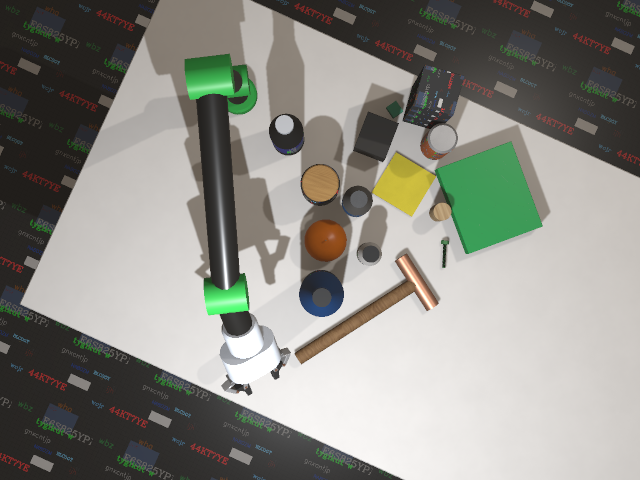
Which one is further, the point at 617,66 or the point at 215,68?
the point at 617,66

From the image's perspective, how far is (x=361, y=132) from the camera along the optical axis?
5.988ft

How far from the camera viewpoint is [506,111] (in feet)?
8.779

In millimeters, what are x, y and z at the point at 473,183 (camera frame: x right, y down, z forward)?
(280, -103, 1849)

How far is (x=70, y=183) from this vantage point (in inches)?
105.17

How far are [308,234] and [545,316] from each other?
18.55 inches

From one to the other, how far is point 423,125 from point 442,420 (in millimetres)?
550

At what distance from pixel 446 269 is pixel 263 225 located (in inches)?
13.85

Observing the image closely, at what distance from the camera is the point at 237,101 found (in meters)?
1.821

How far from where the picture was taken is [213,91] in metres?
1.301

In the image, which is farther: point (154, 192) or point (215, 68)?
point (154, 192)

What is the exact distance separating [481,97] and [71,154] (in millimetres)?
1094

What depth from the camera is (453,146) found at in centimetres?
176.0

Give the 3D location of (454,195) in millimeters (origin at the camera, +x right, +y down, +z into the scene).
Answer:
(246, -81, 1848)

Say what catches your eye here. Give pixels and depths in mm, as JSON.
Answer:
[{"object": "cylinder", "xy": [440, 212], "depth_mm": 1820}]

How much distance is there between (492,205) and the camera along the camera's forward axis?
1.848 m

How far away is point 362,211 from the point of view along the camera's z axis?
1.784 meters
